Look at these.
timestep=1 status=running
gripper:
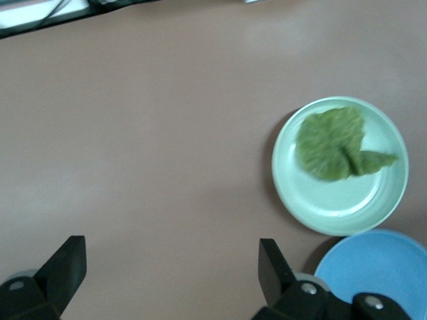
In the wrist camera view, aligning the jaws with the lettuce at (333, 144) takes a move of 22 cm to the right and 3 cm up.
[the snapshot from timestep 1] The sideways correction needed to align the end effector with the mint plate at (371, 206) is 28 cm to the right.
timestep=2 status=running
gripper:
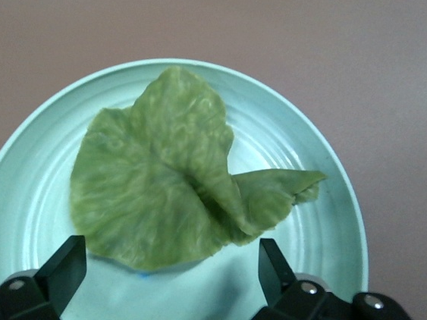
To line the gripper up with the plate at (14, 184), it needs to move 8 cm to the left.
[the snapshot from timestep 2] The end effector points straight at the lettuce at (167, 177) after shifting 0 cm to the left and 4 cm up.
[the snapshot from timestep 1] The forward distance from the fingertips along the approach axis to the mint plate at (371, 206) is 26 cm.
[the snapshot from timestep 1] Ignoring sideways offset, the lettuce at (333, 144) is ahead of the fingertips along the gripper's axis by 28 cm.
